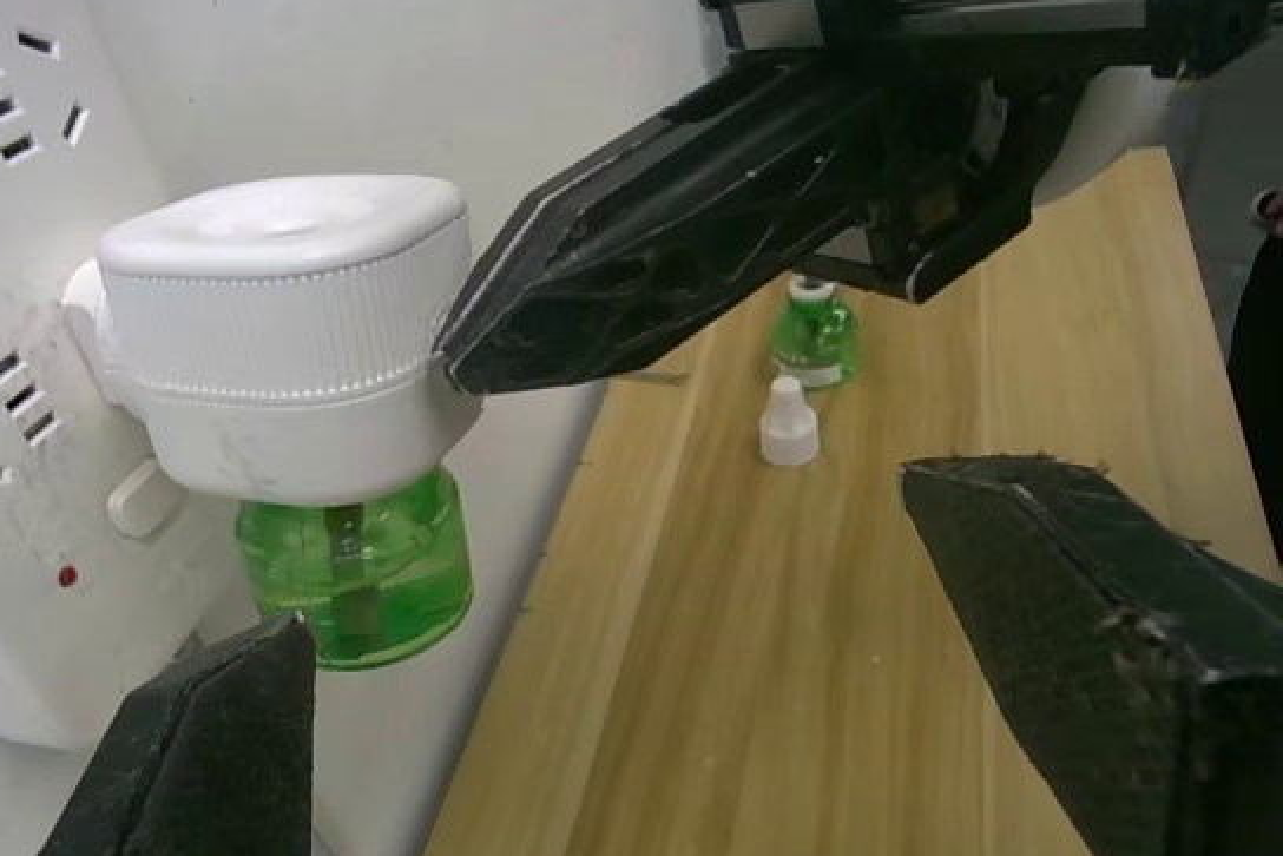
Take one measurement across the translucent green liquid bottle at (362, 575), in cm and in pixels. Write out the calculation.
Real size ≈ 3.7 cm
Edges: (256, 596), (467, 555)
Size in pixels = √((467 - 256)² + (596 - 555)²) = 215 px
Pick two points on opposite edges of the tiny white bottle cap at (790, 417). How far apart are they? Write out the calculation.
Real size ≈ 3.6 cm
Edges: (790, 376), (790, 465)
Size in pixels = 465 - 376 = 89 px
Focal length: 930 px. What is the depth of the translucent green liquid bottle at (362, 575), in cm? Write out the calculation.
Distance = focal length · real size / size in pixels = 930 · 3.7 / 215 = 16.0 cm
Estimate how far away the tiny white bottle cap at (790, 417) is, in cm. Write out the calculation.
Distance = focal length · real size / size in pixels = 930 · 3.6 / 89 = 37.6 cm
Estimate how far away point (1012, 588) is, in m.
0.085
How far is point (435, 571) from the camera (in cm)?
15.8
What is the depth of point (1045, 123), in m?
0.152
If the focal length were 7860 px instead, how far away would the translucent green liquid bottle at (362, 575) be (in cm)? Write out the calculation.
Distance = focal length · real size / size in pixels = 7860 · 3.7 / 215 = 135.3 cm
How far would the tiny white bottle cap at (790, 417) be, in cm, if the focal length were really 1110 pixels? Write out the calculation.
Distance = focal length · real size / size in pixels = 1110 · 3.6 / 89 = 44.9 cm
